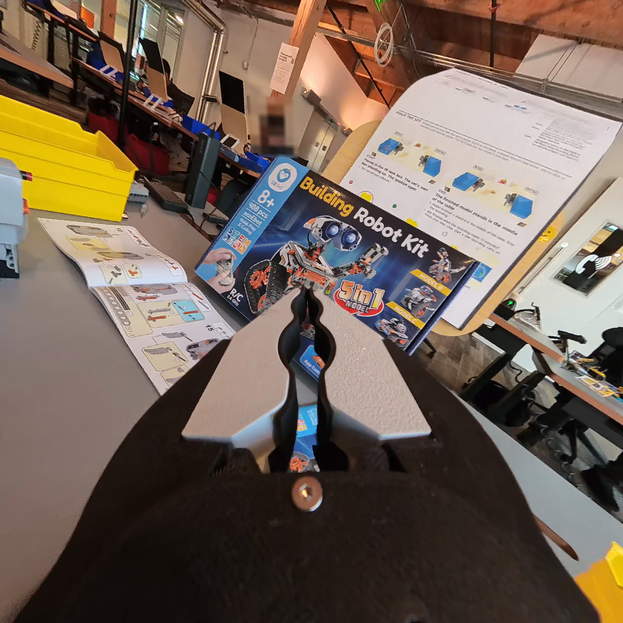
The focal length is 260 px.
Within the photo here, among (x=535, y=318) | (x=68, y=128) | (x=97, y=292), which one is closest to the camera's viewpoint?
(x=97, y=292)

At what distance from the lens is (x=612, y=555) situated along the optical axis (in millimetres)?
192

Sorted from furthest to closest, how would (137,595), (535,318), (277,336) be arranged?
(535,318), (277,336), (137,595)

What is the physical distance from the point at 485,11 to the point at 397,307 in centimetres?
463.3

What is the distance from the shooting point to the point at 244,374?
0.08 metres

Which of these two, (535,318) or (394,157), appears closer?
(394,157)

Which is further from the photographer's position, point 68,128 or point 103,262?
point 68,128

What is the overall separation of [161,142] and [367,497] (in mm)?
4696

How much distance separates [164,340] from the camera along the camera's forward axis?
295 mm

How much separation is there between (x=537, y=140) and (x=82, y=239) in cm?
64.6

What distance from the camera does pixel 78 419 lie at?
0.20 metres

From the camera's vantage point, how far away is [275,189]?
38.4 cm

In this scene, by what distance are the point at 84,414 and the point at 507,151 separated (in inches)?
21.94

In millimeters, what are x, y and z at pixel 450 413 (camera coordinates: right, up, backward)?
(37, -27, -69)

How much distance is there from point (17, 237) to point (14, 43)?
193.9 cm

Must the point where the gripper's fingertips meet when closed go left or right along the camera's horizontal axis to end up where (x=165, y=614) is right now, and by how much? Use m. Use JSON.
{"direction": "left", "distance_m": 0.019}

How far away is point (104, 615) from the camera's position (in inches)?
1.47

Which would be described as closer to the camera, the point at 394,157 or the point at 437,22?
the point at 394,157

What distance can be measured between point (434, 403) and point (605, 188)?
4.80m

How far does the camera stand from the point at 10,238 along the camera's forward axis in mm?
243

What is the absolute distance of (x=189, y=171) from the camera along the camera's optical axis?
2.94 meters

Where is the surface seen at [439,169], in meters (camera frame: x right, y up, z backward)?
(0.188, 0.209, -0.385)

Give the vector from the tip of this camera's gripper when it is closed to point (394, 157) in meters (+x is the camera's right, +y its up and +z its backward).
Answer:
(0.132, 0.229, -0.258)

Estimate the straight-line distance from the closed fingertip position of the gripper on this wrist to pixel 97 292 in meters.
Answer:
0.28

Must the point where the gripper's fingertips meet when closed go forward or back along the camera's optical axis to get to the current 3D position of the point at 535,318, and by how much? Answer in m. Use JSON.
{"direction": "forward", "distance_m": 1.478}

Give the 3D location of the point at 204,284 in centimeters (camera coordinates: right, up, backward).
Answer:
(-17.7, 4.5, -43.1)

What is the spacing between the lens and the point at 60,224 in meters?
0.38
